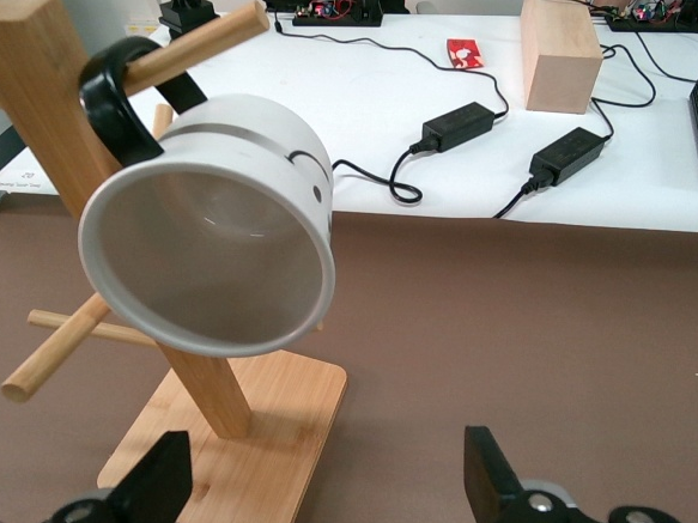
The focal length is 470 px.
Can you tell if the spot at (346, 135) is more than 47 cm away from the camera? Yes.
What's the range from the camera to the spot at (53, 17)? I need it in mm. It's 159 mm away.
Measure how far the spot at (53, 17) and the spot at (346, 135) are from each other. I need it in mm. I get 577 mm.
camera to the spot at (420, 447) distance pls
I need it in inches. Maybe 14.9 in.
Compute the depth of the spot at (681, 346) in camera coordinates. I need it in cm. Approximately 43.0 cm.
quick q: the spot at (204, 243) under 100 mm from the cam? No.
